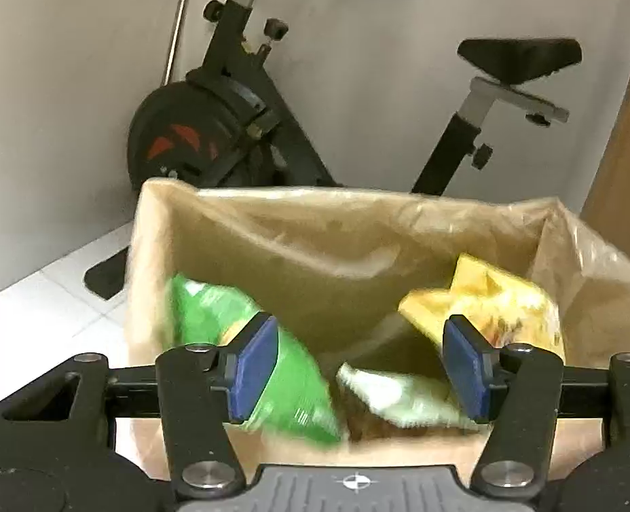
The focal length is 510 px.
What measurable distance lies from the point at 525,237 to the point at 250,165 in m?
0.90

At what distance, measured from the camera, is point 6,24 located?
904mm

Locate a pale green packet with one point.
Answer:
[403, 400]

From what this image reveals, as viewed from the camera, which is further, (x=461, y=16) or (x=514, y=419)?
(x=461, y=16)

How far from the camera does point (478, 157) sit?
976 mm

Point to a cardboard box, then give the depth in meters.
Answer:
[301,221], 0.320 meters

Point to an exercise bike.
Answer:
[247,125]

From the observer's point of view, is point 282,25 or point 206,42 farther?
point 206,42

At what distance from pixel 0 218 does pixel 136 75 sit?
0.56 metres

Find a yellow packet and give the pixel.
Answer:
(491, 305)

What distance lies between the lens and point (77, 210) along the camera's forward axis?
1.33 metres

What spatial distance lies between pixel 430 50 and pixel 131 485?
126.8 centimetres

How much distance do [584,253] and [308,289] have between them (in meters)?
0.20

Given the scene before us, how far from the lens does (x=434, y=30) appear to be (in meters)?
1.14

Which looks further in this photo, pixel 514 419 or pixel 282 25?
pixel 282 25

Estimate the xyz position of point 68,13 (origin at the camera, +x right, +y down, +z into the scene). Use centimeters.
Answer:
(-62.7, -57.5, 104.7)

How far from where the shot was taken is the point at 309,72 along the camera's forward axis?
4.383 ft

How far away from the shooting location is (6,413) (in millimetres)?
75

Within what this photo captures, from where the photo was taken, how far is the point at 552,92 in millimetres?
1035

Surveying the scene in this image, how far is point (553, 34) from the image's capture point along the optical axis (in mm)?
1014

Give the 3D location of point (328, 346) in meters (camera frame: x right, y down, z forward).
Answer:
(0.009, 0.065, 0.363)
